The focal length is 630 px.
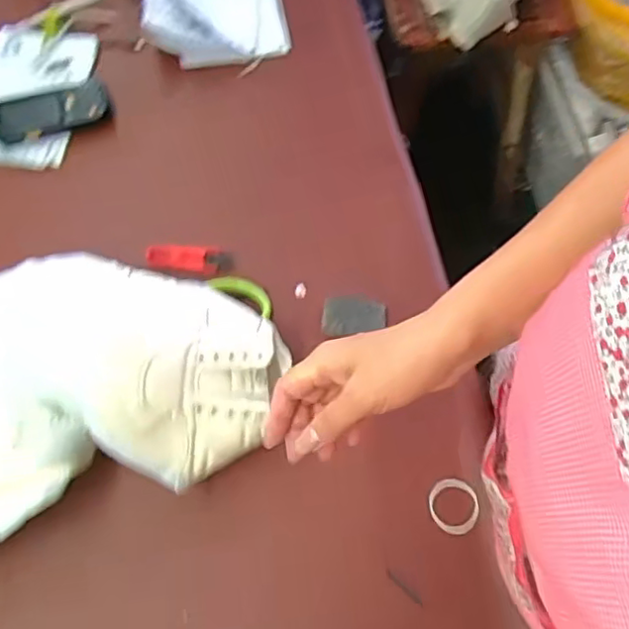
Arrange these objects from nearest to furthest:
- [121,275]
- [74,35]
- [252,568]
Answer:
1. [121,275]
2. [252,568]
3. [74,35]

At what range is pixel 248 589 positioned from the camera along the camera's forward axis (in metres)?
0.67

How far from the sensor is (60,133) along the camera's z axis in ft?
2.58

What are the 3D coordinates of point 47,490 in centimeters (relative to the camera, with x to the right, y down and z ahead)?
(-23.6, 15.6, 54.7)

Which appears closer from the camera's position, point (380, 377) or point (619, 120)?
point (380, 377)

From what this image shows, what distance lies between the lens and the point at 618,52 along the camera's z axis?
1088 mm

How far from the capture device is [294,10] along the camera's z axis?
95.9 centimetres

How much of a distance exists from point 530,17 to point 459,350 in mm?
895

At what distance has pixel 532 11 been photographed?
1.08 m

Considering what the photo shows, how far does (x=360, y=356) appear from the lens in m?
0.43

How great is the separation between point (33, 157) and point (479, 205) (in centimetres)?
103.9

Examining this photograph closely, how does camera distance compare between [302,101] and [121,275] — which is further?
[302,101]

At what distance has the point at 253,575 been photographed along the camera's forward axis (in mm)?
679

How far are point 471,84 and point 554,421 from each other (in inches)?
46.83

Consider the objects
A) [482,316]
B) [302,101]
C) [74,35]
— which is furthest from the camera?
[302,101]

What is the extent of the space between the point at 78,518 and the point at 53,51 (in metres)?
0.62

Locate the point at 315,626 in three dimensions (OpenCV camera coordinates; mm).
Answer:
(1, 325, 649)

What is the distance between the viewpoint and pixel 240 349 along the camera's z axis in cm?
58.0

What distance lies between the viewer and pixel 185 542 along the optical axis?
2.262ft

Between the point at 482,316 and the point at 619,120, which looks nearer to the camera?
the point at 482,316

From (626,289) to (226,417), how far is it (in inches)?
15.44

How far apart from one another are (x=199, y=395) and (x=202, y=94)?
1.974ft

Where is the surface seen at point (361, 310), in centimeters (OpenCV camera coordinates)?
(5.1, -0.4, 68.3)
